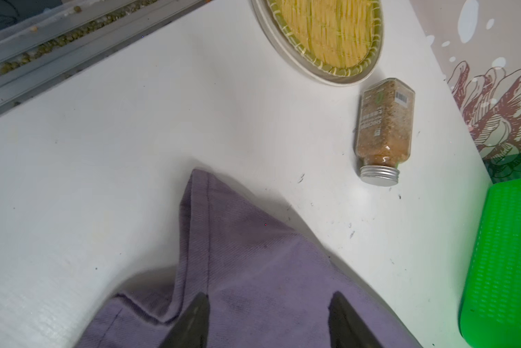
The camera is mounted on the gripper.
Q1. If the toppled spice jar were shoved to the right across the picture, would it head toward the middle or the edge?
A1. the edge

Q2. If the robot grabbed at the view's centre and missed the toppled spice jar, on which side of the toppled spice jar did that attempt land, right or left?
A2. left

